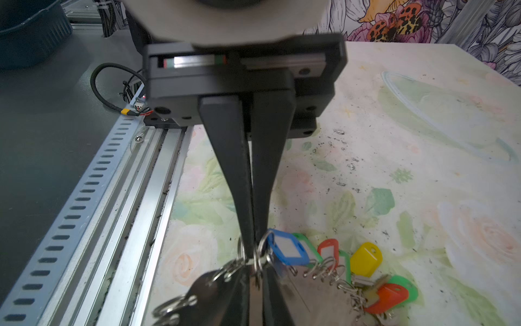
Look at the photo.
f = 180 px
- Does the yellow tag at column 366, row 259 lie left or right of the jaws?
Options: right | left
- right
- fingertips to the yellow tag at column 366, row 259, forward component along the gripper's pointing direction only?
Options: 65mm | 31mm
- 65mm
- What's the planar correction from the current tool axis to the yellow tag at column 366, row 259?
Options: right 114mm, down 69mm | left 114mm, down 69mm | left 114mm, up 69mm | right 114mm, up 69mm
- right 114mm, down 69mm
